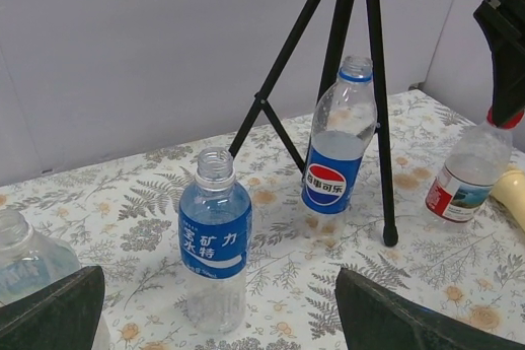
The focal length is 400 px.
Viewing this photo on a small screen that starts at the top and scrolls down, which of the red cap at [517, 119] or the tripod at [386, 178] comes into view last? The tripod
A vertical line sweeps across the photo from right to left. Which does it reach last, the red cap at [517, 119] or the tripod at [386, 178]? The tripod
Suppose the red cap at [517, 119] leans over sideways onto the tripod at [386, 178]. Which side of the red cap at [517, 119] should be propped, left or right, camera's view? Left
